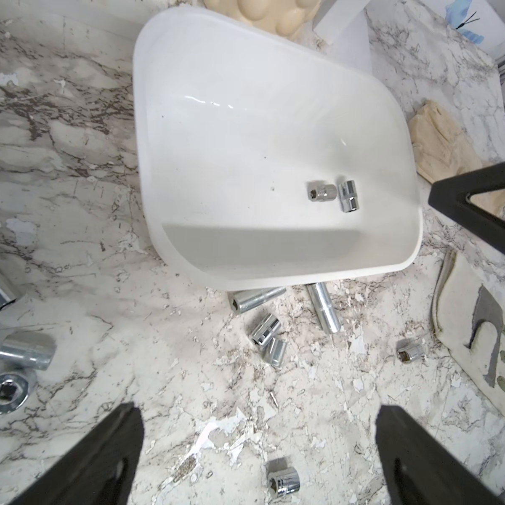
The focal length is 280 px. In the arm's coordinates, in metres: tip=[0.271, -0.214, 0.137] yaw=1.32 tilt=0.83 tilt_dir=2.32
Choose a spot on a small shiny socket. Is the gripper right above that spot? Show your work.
Small shiny socket: pixel (283, 481)
Going straight down, the gripper lands at: (167, 365)
Gap right in the picture ≈ 0.091 m
Gap up in the picture ≈ -0.086 m
Picture right, in the arm's axes = (cos(yaw), sin(yaw)) = (cos(1.32), sin(1.32)) = (0.248, 0.969)
Picture up, in the arm's axes = (-sin(yaw), cos(yaw)) = (-0.969, 0.248)
Move = gap right × picture right + gap up × picture up = 0.091 × (0.248, 0.969) + (-0.086) × (-0.969, 0.248) = (0.106, 0.067) m
Goal = tip + move = (0.271, -0.214) + (0.106, 0.067) = (0.377, -0.147) m
Length of the move = √(0.106² + 0.067²) = 0.125 m
Lined up (within 0.02 m)? 0.125 ≥ 0.02, so no
